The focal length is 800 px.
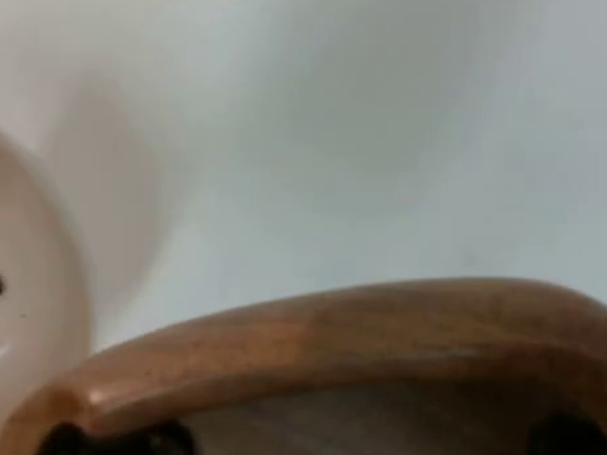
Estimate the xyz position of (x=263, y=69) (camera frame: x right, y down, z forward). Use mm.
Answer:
(-17, -69, 356)

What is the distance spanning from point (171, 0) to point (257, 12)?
0.038 meters

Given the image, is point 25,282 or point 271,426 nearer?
point 271,426

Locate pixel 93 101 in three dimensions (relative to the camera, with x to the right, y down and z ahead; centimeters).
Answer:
(-9.2, -5.5, 35.6)

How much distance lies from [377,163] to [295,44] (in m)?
0.063

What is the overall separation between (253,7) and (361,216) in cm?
10.3

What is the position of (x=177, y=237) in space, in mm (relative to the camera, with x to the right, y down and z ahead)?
(-55, 4, 353)

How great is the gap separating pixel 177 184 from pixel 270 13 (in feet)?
0.279

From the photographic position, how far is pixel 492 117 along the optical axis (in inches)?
13.98

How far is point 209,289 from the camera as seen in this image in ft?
1.155

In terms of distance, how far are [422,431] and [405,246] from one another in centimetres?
22.5

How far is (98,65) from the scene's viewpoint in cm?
35.7

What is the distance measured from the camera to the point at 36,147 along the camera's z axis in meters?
0.355

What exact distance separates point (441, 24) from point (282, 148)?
0.088 m

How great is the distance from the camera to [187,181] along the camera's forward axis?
354 millimetres

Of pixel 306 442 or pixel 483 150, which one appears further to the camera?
pixel 483 150

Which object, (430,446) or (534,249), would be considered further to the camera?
(534,249)

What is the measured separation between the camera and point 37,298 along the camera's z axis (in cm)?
34.1

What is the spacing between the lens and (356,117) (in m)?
0.355

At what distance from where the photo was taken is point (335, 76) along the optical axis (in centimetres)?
35.6

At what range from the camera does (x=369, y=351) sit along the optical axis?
106 mm
